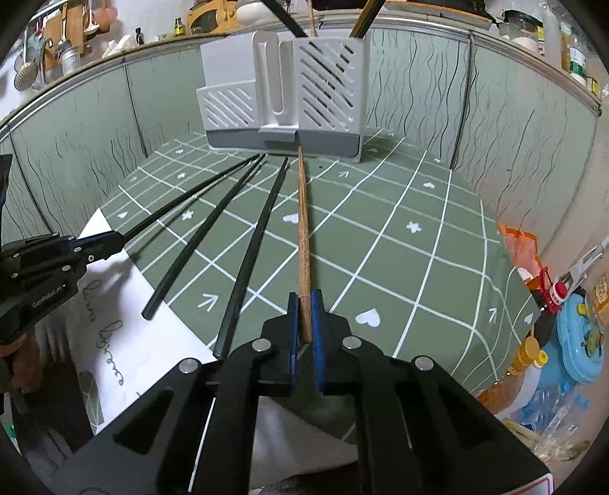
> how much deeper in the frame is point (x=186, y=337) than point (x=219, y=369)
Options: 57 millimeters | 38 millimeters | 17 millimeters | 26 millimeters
57 millimeters
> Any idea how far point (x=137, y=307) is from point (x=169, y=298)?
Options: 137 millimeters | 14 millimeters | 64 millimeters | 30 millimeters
30 millimeters
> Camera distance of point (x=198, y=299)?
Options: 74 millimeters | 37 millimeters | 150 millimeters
150 millimeters
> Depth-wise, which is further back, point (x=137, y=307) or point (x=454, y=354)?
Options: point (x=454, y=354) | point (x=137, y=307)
point (x=137, y=307)
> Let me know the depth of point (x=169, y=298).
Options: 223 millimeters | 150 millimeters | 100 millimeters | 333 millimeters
150 millimeters
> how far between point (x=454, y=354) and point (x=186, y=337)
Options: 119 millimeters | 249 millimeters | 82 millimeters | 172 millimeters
172 millimeters
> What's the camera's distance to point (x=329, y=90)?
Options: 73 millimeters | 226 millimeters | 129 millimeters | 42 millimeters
226 millimeters
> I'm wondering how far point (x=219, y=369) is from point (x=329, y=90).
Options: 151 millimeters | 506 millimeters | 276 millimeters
276 millimeters
